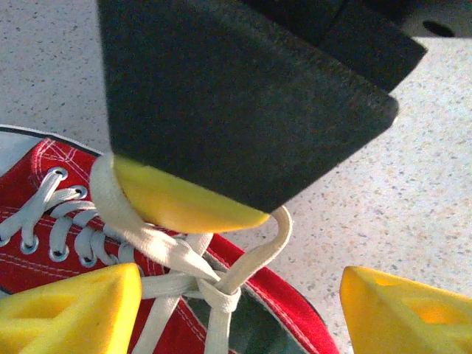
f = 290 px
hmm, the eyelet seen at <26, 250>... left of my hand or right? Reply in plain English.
Pretty sure it's left.

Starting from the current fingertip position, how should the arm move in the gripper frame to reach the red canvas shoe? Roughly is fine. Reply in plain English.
8 mm to the left, 18 mm down and 7 mm forward, gripper frame.

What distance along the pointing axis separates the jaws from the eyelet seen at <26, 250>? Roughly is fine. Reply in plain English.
Approximately 37 mm.

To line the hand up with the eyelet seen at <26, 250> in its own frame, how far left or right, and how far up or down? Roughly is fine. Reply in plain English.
To line the gripper up with the eyelet seen at <26, 250> in its own frame, it should move 103 mm to the left and 22 mm down.

